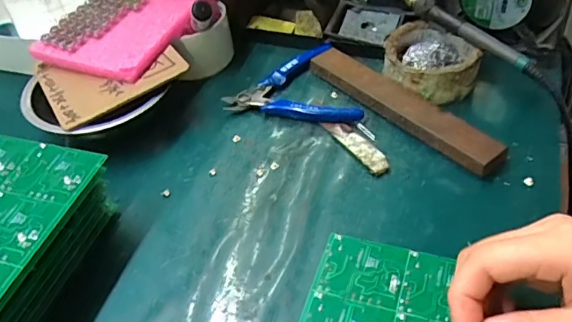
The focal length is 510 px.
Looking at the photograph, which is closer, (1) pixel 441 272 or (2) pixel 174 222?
(1) pixel 441 272

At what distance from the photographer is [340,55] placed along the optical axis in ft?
1.590

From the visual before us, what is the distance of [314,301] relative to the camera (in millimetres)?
309

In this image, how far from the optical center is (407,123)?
1.361 feet

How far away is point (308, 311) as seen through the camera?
0.305 meters

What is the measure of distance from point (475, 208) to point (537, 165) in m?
0.069

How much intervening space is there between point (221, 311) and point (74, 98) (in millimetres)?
230

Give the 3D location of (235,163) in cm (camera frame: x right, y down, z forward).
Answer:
(-4.2, 0.2, 42.1)

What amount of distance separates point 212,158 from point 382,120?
0.150m

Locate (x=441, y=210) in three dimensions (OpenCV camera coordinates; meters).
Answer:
(0.110, 0.035, 0.354)

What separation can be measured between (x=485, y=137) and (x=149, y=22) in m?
0.316

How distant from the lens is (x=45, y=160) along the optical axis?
0.347 metres

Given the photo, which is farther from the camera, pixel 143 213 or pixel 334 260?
pixel 143 213

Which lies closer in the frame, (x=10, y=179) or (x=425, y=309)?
(x=425, y=309)

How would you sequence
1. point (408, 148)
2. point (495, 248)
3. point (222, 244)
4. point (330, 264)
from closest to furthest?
point (495, 248)
point (330, 264)
point (222, 244)
point (408, 148)

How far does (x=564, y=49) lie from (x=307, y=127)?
246mm

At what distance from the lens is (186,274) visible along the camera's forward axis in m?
0.345

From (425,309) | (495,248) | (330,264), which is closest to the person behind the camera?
(495,248)

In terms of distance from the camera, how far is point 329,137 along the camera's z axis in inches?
16.79

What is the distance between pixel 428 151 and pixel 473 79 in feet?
0.282

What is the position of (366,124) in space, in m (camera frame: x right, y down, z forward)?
(0.069, -0.031, 0.434)

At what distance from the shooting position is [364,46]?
0.502 metres

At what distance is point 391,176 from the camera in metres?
0.389
